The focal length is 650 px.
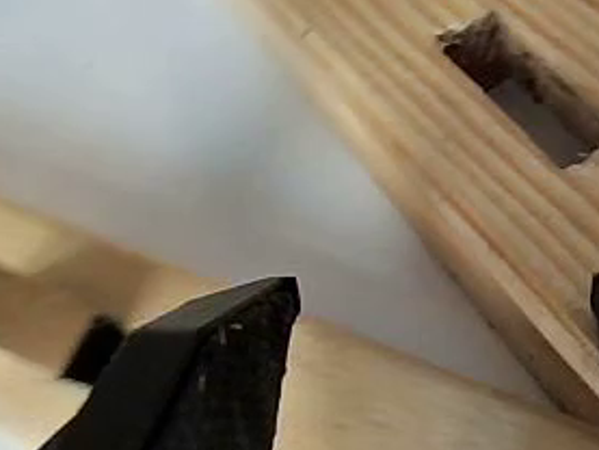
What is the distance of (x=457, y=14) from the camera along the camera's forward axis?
0.453ft

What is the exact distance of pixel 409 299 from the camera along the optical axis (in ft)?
0.41

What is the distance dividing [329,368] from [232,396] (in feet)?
0.10

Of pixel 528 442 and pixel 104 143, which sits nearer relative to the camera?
pixel 528 442

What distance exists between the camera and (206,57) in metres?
0.17

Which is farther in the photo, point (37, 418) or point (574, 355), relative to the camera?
point (37, 418)

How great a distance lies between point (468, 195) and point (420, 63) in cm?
3.4

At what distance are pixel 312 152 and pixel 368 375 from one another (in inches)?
2.47

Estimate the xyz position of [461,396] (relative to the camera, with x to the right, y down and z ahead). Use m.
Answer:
(0.025, 0.027, 0.098)

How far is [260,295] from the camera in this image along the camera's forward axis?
94 millimetres

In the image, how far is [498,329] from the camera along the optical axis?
0.12 metres

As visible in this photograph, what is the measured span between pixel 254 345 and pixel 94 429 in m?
0.03

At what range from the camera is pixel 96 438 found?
0.06m

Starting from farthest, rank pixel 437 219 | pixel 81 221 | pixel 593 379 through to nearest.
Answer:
1. pixel 81 221
2. pixel 437 219
3. pixel 593 379

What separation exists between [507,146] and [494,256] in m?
0.02

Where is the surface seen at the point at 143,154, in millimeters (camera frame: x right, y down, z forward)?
(-35, -16, 163)

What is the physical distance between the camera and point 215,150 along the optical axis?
15.8 centimetres

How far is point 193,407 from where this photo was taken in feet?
0.22

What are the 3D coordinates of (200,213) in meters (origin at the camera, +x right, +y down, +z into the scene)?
(-0.021, -0.002, 0.150)

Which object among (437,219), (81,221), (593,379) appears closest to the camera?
(593,379)

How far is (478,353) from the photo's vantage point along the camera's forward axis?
11.7 centimetres
